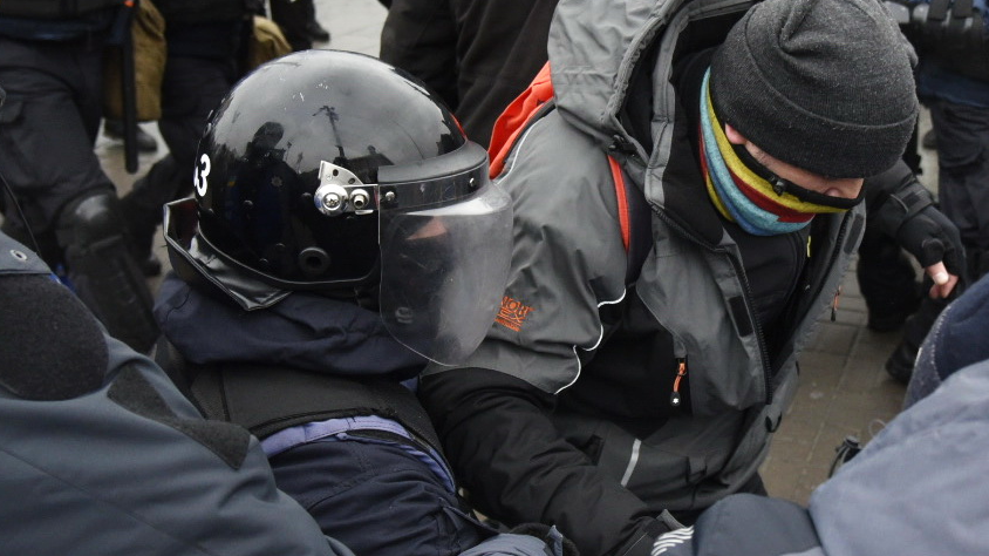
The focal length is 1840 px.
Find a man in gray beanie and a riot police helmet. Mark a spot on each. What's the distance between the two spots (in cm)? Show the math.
Man in gray beanie: at (674, 241), depth ≈ 218.6 cm
Riot police helmet: at (348, 199), depth ≈ 184.0 cm
Difference in the image plane ≈ 35.8 cm
Depth difference = 218.6 − 184.0 = 34.6 cm
Distance = √(difference in the image plane² + depth difference²) = √(35.8² + 34.6²) = 49.8 cm
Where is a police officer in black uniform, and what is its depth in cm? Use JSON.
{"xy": [336, 325], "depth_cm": 185.3}
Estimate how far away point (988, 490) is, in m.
1.291
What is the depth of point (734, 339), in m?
2.234
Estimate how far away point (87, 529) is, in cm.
149.0
